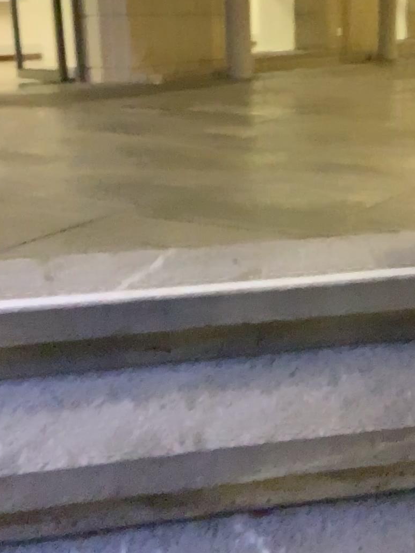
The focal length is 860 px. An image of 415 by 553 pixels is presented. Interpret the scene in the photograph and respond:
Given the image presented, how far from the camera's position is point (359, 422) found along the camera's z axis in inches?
57.6

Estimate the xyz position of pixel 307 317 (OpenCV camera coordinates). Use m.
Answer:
(0.20, 0.08, 1.75)

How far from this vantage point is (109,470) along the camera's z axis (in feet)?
4.54

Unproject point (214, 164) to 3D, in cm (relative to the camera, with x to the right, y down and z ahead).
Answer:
(3, -38, 296)

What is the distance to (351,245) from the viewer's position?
1.92 m

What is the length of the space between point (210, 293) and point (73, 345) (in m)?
0.28

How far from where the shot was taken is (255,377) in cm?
164

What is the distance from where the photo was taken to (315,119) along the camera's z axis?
13.0 ft

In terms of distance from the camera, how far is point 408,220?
6.93 ft

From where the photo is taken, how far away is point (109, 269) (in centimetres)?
183

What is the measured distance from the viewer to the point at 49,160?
10.3 ft

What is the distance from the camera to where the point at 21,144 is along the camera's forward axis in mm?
3496

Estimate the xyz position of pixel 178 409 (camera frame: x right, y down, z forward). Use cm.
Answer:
(-5, 23, 154)
